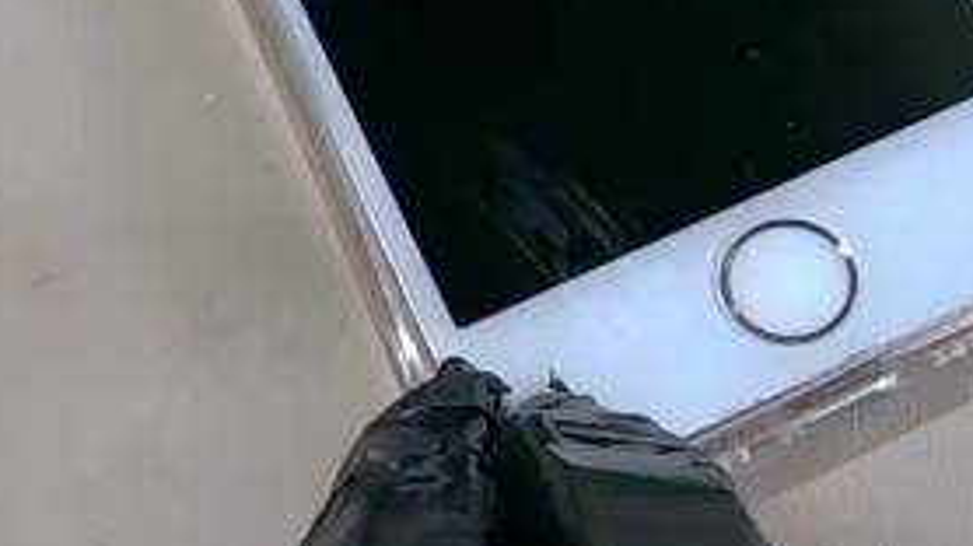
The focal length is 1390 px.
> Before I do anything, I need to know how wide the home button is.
About 1.0 cm
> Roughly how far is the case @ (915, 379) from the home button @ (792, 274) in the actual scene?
About 1.2 cm
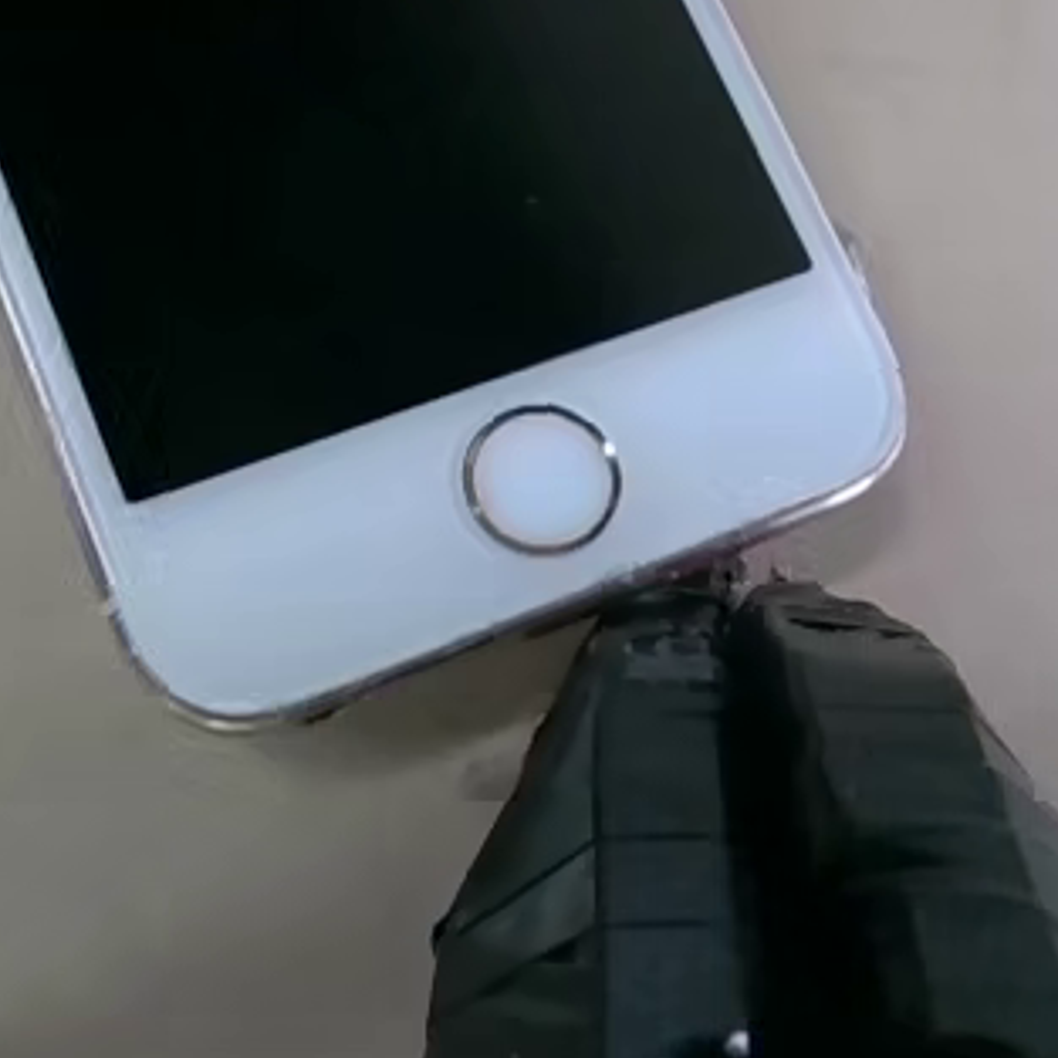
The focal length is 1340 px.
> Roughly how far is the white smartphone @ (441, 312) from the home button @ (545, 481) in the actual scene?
About 1.4 cm
